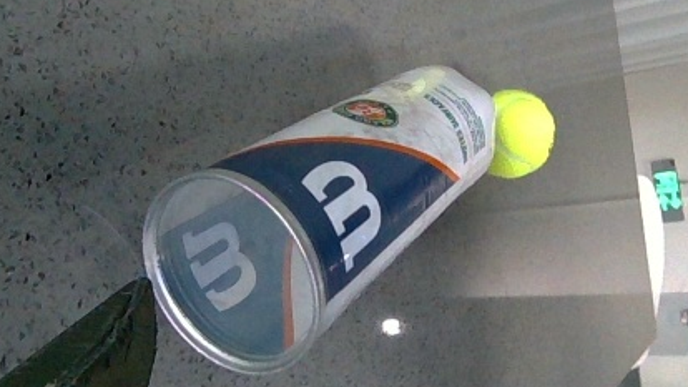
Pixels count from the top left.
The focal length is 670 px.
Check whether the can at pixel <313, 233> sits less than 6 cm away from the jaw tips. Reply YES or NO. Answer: NO.
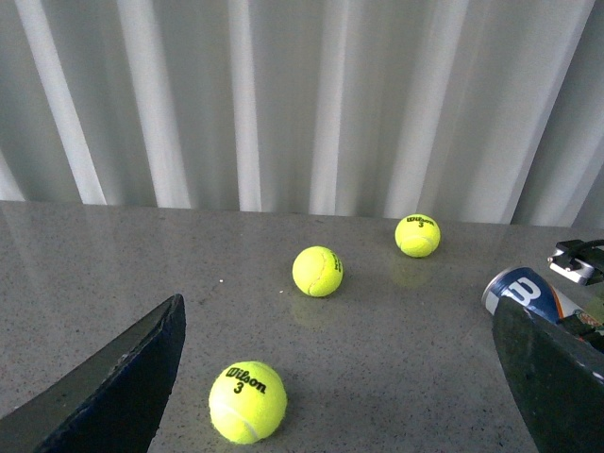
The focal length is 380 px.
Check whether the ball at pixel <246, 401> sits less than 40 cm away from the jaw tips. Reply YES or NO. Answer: YES.
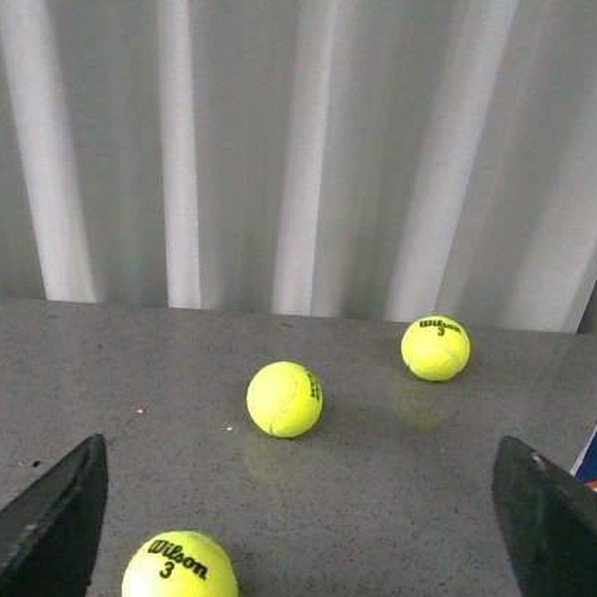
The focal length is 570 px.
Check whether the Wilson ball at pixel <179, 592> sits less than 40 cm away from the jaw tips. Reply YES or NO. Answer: YES.
